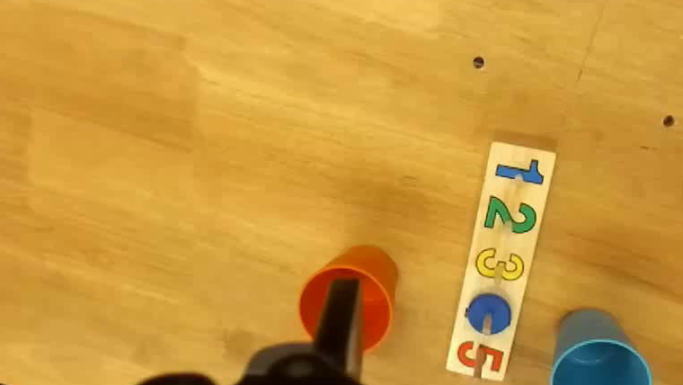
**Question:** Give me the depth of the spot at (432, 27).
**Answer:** approx. 53 cm

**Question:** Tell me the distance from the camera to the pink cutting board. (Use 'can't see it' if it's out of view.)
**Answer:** can't see it

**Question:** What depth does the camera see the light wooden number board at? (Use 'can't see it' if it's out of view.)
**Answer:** approx. 56 cm

